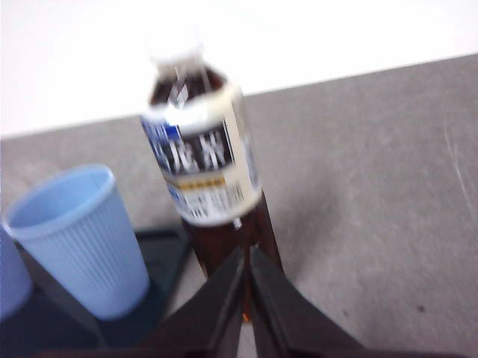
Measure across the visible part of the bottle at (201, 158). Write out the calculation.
Real size ≈ 5.5 cm
Edges: (160, 168), (251, 147)
Size in the image = sqrt((251 - 160)^2 + (168 - 147)^2) = 93 px
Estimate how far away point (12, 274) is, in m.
0.318
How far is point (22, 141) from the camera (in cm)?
78.3
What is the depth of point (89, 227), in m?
0.242
